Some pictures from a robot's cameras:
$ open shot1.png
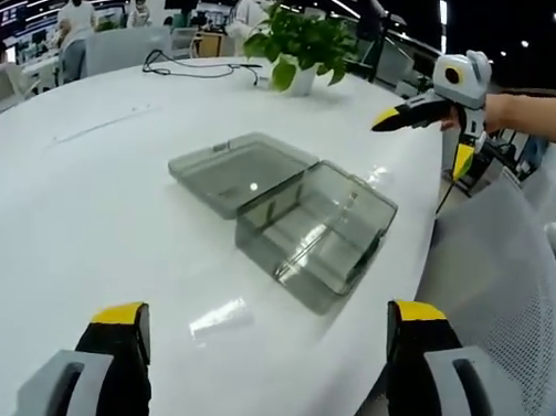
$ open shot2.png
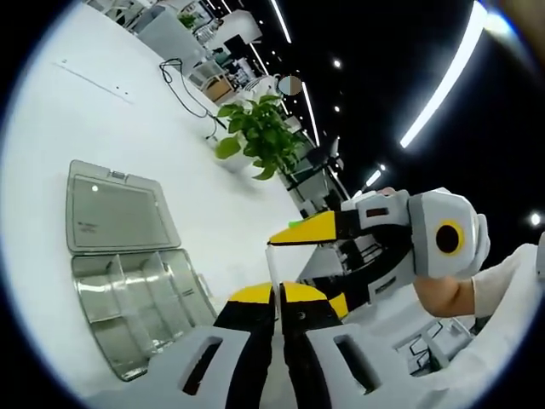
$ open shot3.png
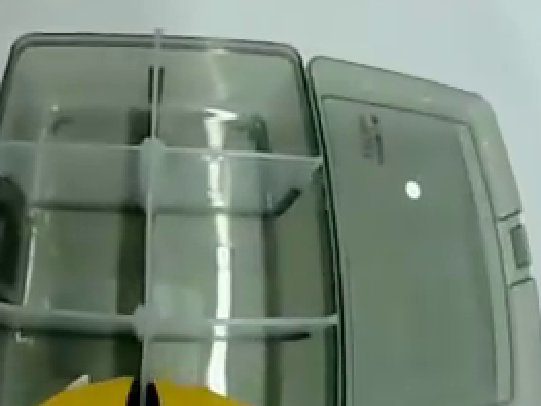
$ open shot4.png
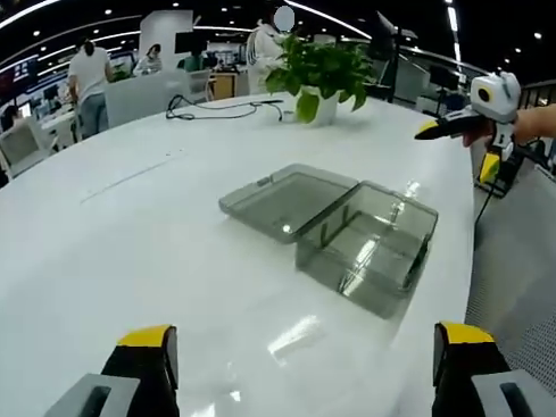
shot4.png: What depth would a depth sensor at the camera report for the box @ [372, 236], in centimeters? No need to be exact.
29cm
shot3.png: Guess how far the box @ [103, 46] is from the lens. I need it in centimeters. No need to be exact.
15cm
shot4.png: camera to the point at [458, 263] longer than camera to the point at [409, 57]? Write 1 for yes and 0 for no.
0
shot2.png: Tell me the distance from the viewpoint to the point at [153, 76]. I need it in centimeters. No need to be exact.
42cm
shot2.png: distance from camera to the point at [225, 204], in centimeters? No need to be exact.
50cm
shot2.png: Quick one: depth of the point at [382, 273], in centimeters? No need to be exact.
12cm
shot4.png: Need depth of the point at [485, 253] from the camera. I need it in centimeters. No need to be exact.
26cm
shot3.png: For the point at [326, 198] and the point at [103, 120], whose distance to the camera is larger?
The point at [103, 120]
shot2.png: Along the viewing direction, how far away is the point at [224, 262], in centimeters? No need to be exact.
35cm
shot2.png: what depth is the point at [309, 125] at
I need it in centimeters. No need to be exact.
544cm
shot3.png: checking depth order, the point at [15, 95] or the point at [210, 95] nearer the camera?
The point at [15, 95]
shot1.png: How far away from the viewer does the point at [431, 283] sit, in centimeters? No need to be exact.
25cm
